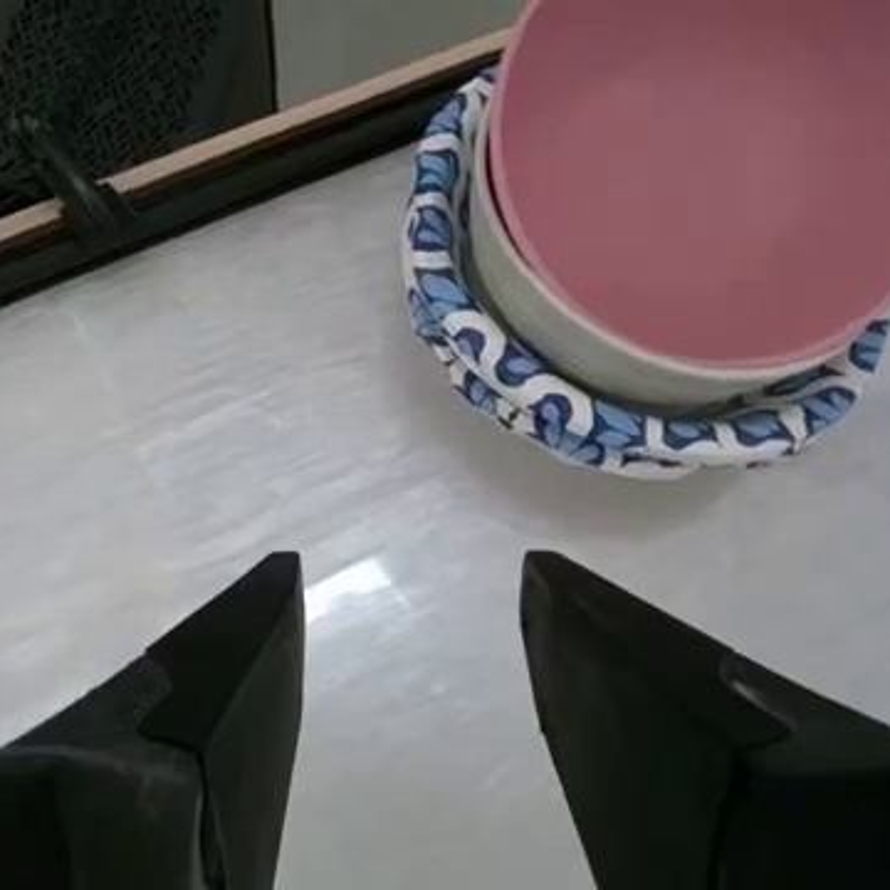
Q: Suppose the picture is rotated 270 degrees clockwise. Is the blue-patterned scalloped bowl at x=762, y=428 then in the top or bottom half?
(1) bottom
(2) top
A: (2)
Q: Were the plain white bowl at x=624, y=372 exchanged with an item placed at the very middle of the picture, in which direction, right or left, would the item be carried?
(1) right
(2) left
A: (1)
